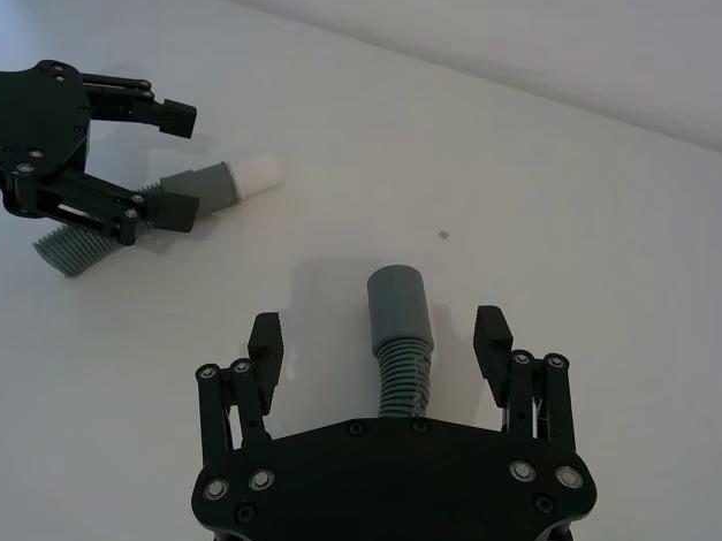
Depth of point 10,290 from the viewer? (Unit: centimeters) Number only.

23.2

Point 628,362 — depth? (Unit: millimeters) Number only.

214

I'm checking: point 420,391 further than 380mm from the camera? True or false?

false

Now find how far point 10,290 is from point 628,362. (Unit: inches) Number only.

12.2

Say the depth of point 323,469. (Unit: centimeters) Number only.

10.4

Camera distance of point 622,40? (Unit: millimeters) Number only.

291

